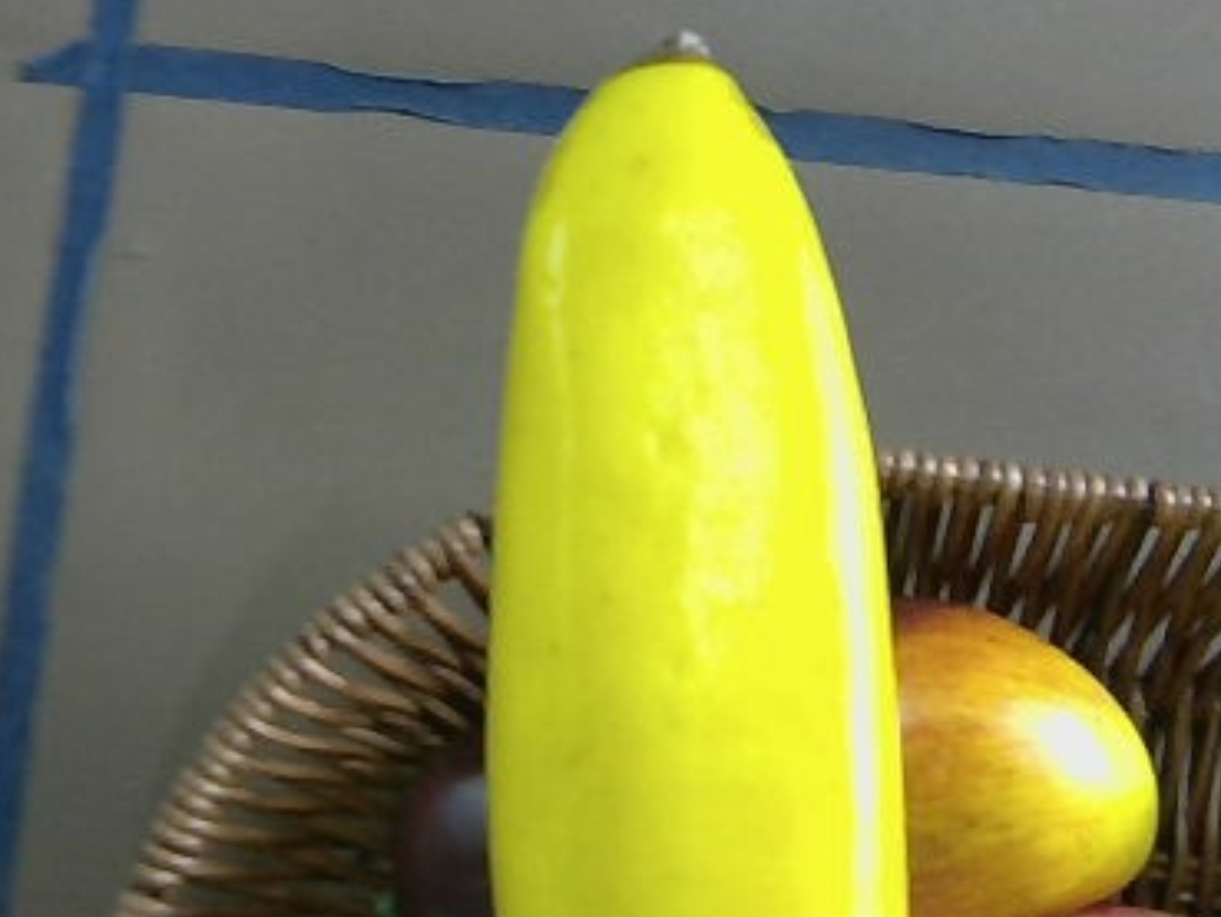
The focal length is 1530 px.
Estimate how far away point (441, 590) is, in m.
0.261
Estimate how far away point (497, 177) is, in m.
0.306
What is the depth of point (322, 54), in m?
0.310
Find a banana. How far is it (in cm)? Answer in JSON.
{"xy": [699, 855], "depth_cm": 11.6}
